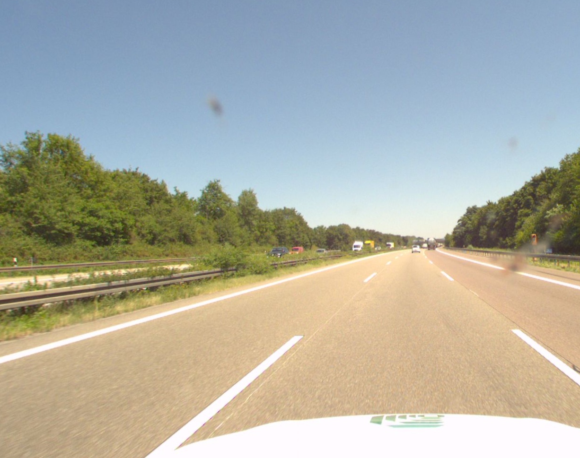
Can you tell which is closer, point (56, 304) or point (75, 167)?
point (56, 304)

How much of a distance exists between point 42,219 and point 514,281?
1614 inches

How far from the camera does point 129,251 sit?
56.4m

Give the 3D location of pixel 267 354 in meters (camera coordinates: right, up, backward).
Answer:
(-0.24, -1.76, -6.70)

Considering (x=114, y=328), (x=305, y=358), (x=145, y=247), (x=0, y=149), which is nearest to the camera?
(x=305, y=358)

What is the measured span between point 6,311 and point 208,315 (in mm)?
3858

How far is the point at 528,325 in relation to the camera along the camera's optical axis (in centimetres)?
763

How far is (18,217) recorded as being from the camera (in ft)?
148

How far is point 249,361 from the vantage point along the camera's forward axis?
6.36 m

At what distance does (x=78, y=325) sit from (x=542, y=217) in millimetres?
51515

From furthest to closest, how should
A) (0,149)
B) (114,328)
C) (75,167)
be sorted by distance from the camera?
(75,167), (0,149), (114,328)

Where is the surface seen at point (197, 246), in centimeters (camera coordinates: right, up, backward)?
(-1252, -261, -7324)

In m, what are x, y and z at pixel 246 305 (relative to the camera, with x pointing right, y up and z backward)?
(-0.99, -2.01, -12.65)

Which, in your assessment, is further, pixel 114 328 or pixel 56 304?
pixel 56 304

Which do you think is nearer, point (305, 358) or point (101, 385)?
point (101, 385)

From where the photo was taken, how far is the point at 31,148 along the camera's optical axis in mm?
48609

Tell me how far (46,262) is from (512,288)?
40199mm

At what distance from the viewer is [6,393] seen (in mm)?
5727

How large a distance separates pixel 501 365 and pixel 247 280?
54.7 ft

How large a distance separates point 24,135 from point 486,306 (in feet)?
183

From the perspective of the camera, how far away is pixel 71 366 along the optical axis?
22.5 ft

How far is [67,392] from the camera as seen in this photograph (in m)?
5.54

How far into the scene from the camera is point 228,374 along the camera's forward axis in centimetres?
581
